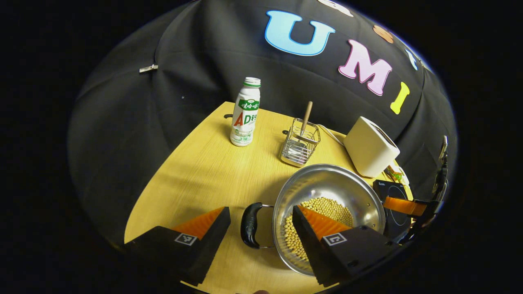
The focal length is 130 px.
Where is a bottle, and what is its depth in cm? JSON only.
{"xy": [245, 112], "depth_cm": 27.6}
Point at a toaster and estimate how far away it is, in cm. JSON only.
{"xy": [369, 147], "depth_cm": 34.8}
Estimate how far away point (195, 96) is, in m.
0.548
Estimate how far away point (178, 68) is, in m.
0.395
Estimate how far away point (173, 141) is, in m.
0.582
